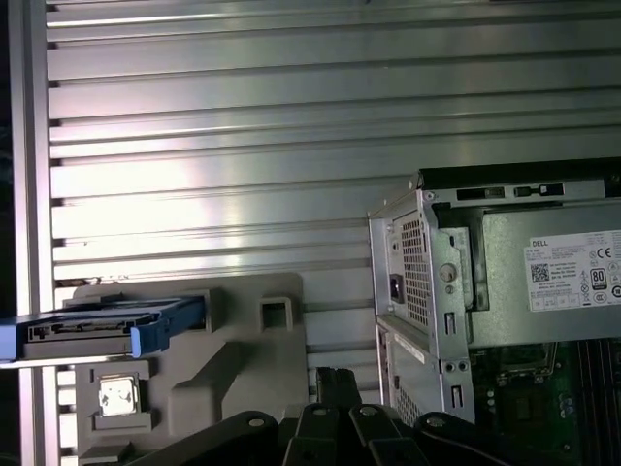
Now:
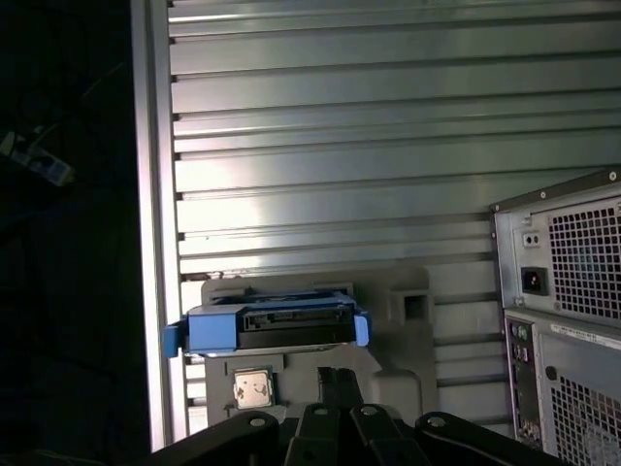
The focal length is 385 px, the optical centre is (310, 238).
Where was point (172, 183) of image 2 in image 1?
[48, 189]
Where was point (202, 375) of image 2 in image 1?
[72, 381]
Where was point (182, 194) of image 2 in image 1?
[62, 200]
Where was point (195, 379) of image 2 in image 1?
[66, 385]
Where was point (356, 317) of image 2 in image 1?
[132, 329]
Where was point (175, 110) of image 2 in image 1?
[52, 115]
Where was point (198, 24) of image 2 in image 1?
[77, 29]
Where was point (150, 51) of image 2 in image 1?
[28, 57]
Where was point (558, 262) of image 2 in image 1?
[406, 270]
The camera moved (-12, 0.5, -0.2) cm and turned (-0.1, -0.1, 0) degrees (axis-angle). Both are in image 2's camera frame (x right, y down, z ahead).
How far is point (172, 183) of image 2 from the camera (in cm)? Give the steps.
Match in image 1: (48, 189)
Lens distortion: small
Corrected for the turn = (48, 189) rotated by (0.1, 0.1, 0) degrees = (49, 188)
Disparity in x = 49 - 172 = -123 px
Pixels from centre = 49 - 310 = -261 px
Depth = (focal length * move right - pixels from centre * move ahead) / disparity = (385 * (-12) - (-261) * (-0.2)) / (-123) = (-4620 - 52.2) / (-123) = -4672.2 / (-123) = 38.0 cm
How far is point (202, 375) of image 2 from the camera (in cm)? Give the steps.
Match in image 1: (72, 381)
Lens distortion: small
Corrected for the turn = (72, 381) rotated by (0.1, 0.1, 0) degrees = (73, 380)
Disparity in x = 73 - 202 = -129 px
Pixels from centre = 73 - 310 = -237 px
Depth = (focal length * move right - pixels from centre * move ahead) / disparity = (385 * (-12) - (-237) * (-0.2)) / (-129) = (-4620 - 47.4) / (-129) = -4667.4 / (-129) = 36.2 cm
